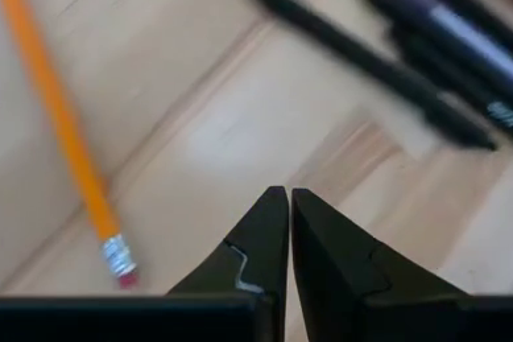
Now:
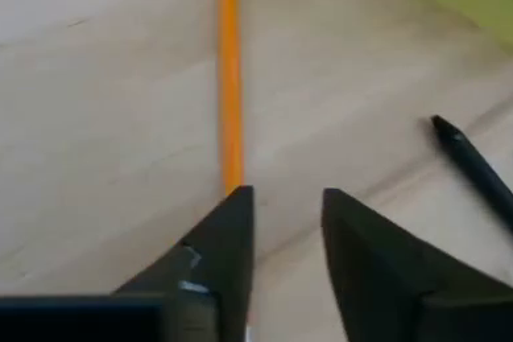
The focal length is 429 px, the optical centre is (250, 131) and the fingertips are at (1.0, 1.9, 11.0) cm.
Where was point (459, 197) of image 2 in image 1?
[304, 52]
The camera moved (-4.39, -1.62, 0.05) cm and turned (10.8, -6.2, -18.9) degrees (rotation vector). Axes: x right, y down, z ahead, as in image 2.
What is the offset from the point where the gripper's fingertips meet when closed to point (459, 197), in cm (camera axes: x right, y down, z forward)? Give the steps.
In image 1: (304, 52)
Lens distortion: small
With the camera's turn undone = (304, 52) rotated by (-10.8, 6.2, 18.9) degrees = (360, 161)
Shift in x = 360 − 459 = -99 px
Pixels from centre = 360 − 250 = 110 px
Depth = (focal length × move right − pixels from centre × move ahead) ÷ shift = (429 × (-4.39) − 110 × 0.05) ÷ (-99) = (-1883.31 − 5.5) ÷ (-99) = -1888.81 ÷ (-99) = 19.1 cm
Right of the camera = (x − centre x) × depth ÷ focal length = (459 − 250) × 19.1 ÷ 429 = 9.3 cm
Down from the camera = (y − centre y) × depth ÷ focal length = (197 − 131) × 19.1 ÷ 429 = 2.9 cm
Offset = (right, down, depth) − fingertips = (9.3, 2.9, 19.1) − (1.0, 1.9, 11.0) = (8.3, 1.0, 8.1) cm
Is that point where the fingertips would close? no
